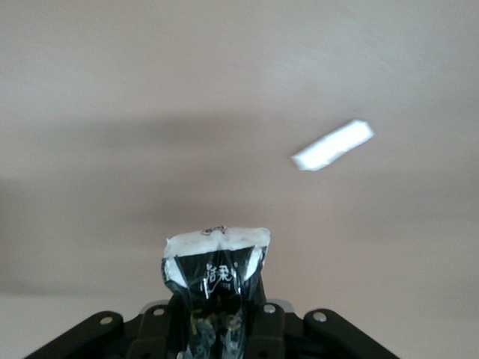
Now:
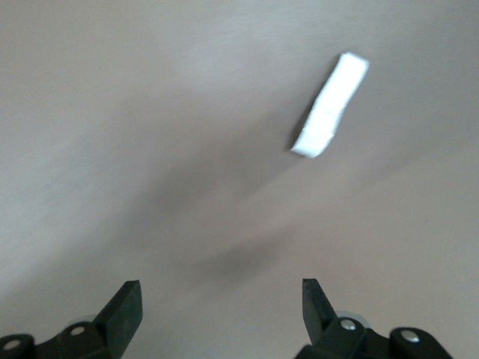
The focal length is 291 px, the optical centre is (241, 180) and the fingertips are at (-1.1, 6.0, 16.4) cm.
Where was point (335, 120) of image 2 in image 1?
[334, 155]
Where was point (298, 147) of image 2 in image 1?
[297, 157]
